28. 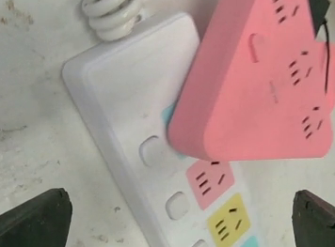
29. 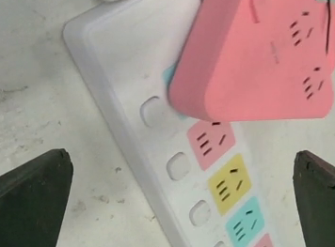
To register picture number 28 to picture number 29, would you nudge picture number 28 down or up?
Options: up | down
up
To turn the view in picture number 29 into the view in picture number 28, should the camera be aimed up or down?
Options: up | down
up
